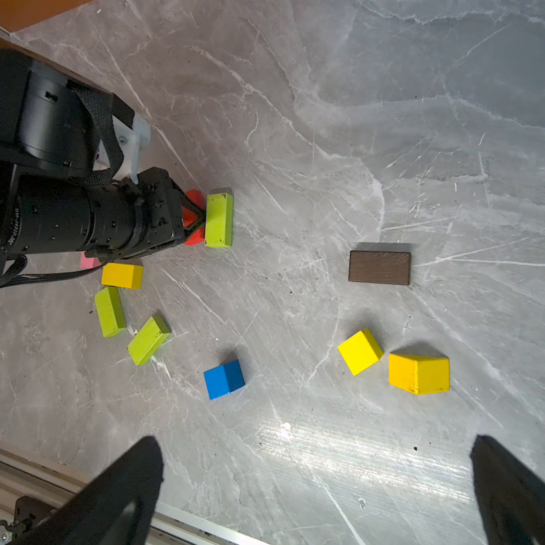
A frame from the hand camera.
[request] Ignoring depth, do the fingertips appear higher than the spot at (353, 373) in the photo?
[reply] no
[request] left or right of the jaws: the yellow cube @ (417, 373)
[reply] right
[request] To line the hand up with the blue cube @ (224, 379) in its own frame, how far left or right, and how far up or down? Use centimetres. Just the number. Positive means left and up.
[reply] [9.8, -16.8]
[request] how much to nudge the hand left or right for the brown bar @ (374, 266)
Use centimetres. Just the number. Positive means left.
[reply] -6.1
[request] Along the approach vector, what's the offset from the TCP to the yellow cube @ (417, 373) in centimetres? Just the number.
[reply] 14.9
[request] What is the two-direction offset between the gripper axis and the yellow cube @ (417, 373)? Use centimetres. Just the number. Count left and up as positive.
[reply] [-9.3, -11.3]
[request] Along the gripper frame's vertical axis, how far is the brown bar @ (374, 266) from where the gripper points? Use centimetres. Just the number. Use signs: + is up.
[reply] -4.8
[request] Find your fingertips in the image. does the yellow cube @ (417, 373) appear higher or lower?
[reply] higher
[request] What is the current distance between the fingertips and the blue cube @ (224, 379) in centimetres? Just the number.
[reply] 27.9
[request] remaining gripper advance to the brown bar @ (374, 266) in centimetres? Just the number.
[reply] 22.0
